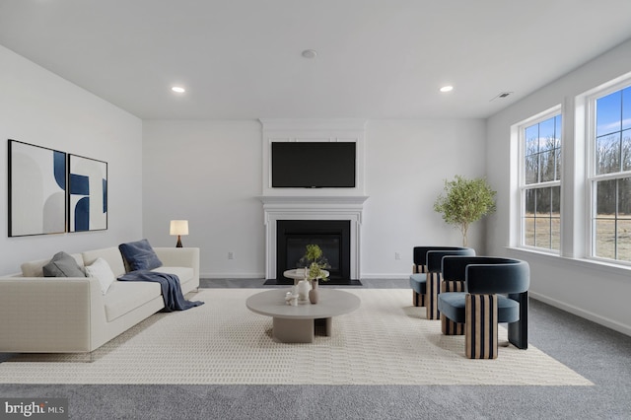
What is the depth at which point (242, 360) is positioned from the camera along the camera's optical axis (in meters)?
2.62

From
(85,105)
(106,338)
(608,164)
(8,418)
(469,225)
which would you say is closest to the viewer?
(8,418)

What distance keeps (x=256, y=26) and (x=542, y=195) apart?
4.31 metres

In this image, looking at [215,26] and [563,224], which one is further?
[563,224]

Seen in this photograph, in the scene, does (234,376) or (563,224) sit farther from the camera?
(563,224)

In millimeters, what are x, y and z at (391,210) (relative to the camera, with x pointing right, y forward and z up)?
(1348, 5766, -9)

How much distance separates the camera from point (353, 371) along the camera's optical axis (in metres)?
2.45

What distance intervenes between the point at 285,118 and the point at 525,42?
11.7ft

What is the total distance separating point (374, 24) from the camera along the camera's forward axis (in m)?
2.79

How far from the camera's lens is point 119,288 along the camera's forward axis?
3320mm

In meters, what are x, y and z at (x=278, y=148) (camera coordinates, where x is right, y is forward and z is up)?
(-0.65, 5.71, 1.08)

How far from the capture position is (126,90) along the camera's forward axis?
14.2ft

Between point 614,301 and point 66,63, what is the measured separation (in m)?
6.21

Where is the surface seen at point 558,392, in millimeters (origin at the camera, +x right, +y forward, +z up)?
(1608, 2162, -1210)

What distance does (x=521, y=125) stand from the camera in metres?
4.99

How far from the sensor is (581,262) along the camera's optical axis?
11.9 feet

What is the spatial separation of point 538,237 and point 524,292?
7.76 ft

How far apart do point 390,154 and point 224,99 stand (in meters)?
2.92

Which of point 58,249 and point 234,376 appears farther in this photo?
point 58,249

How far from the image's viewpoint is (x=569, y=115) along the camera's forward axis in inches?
151

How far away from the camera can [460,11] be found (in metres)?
2.60

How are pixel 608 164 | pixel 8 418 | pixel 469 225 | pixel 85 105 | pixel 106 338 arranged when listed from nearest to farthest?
pixel 8 418
pixel 106 338
pixel 608 164
pixel 85 105
pixel 469 225

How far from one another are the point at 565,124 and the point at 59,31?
5.38 metres
